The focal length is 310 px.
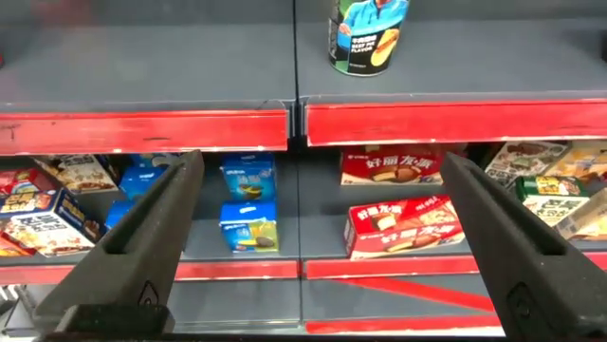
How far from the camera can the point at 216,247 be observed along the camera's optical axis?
0.672 metres

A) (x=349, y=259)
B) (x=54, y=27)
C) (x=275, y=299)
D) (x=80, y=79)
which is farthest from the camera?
(x=275, y=299)

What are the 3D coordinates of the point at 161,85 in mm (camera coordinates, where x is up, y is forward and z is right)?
(86, 312, -142)

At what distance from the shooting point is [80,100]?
0.977 feet

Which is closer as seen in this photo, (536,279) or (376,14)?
(536,279)

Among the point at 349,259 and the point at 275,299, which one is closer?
the point at 349,259

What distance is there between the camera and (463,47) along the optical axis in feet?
1.139

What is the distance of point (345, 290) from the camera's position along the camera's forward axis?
1.005m

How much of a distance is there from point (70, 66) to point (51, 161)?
1.369ft

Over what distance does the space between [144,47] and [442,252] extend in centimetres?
64.0

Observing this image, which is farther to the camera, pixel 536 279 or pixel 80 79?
pixel 80 79

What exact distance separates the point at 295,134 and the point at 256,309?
82.4cm

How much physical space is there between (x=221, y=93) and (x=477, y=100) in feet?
0.812

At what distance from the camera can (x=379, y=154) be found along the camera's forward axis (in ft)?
2.216

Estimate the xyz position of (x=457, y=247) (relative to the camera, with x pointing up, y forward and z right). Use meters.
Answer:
(-0.163, 0.651, 0.328)

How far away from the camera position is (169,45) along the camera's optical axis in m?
0.356

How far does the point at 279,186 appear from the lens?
761 mm

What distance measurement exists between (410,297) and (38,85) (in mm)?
1040

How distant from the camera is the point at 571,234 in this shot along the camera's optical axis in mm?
644

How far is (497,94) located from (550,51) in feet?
0.370

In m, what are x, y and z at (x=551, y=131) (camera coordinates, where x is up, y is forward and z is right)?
(0.039, 0.312, 0.253)

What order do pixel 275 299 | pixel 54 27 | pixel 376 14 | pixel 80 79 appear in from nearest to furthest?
1. pixel 376 14
2. pixel 80 79
3. pixel 54 27
4. pixel 275 299

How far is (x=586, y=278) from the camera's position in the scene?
0.071m
